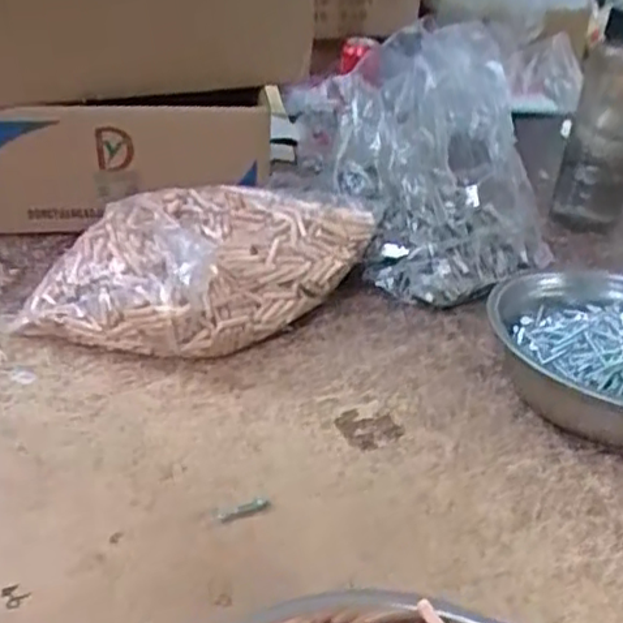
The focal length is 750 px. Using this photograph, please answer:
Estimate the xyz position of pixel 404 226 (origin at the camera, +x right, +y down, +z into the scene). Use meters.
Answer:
(0.090, -0.082, 0.740)

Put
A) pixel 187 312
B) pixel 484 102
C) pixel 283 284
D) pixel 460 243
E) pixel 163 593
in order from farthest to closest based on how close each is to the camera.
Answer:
1. pixel 484 102
2. pixel 460 243
3. pixel 283 284
4. pixel 187 312
5. pixel 163 593

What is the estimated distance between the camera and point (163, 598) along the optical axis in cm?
40.0

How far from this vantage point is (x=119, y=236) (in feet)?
1.961

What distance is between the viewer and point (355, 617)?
340mm

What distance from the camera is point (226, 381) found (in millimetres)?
583

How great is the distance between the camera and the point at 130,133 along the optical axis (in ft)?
2.416

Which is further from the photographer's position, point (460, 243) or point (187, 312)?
point (460, 243)

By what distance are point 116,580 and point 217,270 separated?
0.258 metres

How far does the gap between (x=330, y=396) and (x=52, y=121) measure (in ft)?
1.305

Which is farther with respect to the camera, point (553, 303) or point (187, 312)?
point (553, 303)

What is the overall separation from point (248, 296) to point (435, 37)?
0.820m

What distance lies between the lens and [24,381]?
556 mm

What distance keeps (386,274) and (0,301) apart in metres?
0.354

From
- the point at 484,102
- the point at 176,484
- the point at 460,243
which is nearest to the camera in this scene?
the point at 176,484

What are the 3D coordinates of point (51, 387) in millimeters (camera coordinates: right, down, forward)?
(-192, 56, 549)

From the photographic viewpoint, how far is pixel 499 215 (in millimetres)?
800

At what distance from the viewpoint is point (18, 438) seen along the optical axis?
0.502 metres

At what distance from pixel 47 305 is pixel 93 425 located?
0.407ft

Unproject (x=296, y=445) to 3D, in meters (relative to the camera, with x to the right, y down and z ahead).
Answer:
(-0.011, 0.093, 0.522)

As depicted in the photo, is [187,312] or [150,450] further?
[187,312]

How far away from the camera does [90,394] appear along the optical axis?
0.543 metres

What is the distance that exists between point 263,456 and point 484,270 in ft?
1.146
